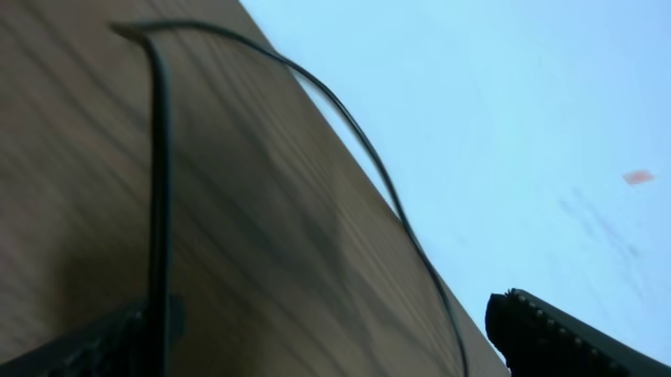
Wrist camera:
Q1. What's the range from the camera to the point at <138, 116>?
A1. 190 mm

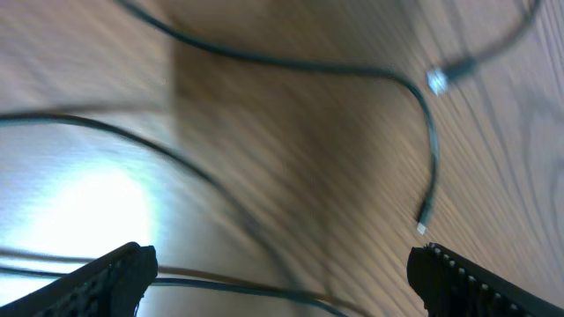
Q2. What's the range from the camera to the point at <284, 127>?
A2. 186 mm

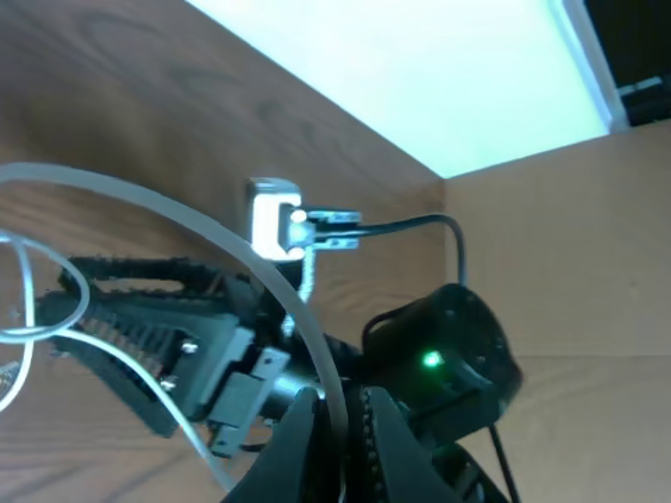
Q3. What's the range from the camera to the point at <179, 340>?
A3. 206 mm

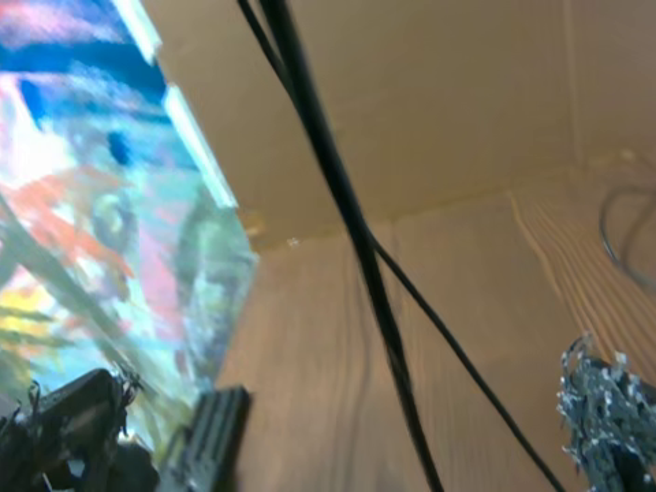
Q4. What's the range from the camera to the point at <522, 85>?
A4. 666 mm

